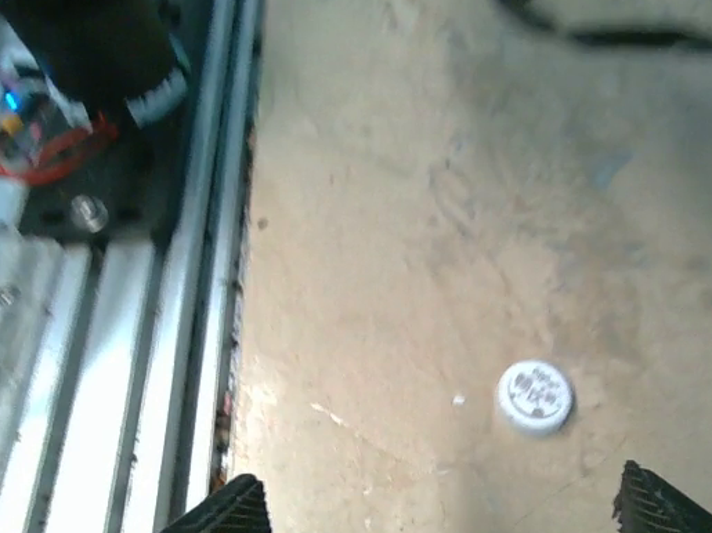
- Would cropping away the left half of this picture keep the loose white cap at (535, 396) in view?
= yes
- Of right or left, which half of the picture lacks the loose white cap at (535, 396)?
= left
